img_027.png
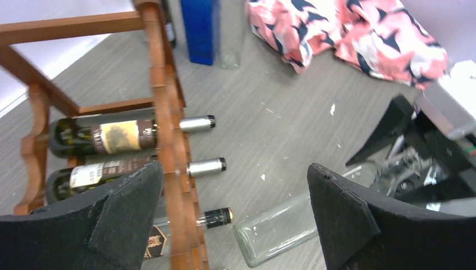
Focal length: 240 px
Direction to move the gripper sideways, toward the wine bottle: left.
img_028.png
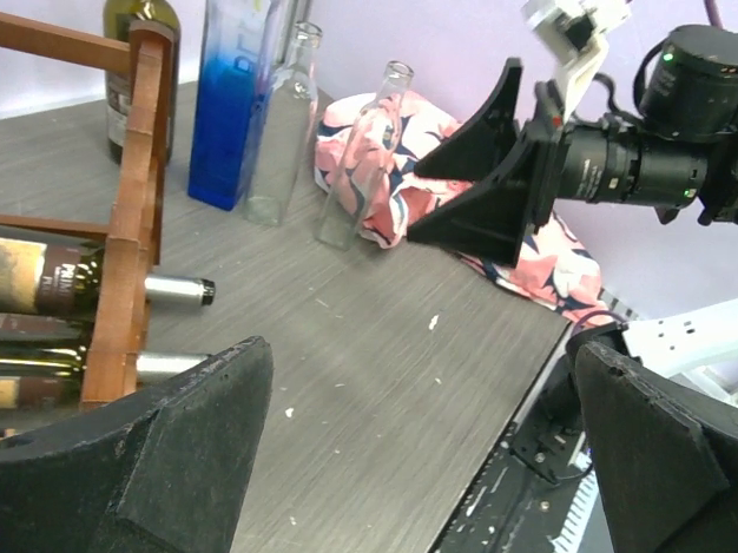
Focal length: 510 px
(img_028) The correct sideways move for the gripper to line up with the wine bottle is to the left.
